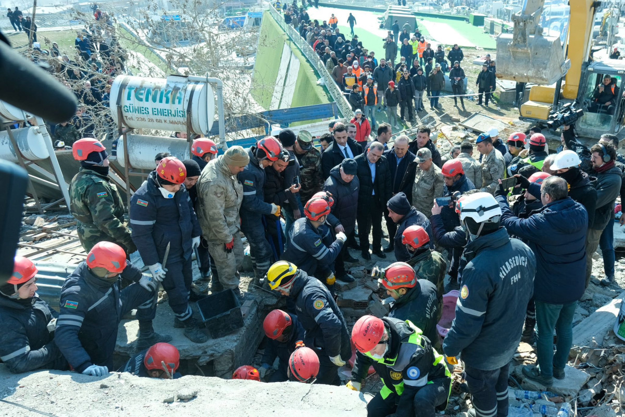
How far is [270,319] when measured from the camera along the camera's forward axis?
513cm

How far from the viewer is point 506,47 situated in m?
11.1

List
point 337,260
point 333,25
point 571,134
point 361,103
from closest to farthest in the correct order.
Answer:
1. point 337,260
2. point 571,134
3. point 361,103
4. point 333,25

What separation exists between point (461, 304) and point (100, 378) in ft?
9.88

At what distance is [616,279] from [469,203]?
468 centimetres

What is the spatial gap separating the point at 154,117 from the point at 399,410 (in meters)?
5.31

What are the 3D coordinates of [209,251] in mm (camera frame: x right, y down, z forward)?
(-1240, 518, 5957)

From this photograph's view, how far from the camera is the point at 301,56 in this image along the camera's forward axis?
23.2m

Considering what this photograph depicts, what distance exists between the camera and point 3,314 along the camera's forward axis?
4.06 meters

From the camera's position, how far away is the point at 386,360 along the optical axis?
373 centimetres

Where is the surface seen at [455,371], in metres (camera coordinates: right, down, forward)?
(1.46, 1.65, 5.01)

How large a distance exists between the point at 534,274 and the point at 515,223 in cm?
94

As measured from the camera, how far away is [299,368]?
15.2 ft

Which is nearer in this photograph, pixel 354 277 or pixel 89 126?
pixel 354 277

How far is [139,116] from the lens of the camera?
719 cm

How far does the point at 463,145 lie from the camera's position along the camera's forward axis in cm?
723

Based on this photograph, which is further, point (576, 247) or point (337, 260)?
point (337, 260)

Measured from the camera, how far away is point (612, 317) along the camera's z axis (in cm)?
571

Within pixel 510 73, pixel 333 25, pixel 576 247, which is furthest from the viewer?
pixel 333 25

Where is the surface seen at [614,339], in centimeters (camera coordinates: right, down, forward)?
(329, 142, 539)

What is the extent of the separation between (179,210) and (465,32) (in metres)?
34.6

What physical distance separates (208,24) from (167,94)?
833cm

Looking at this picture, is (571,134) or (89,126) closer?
(571,134)
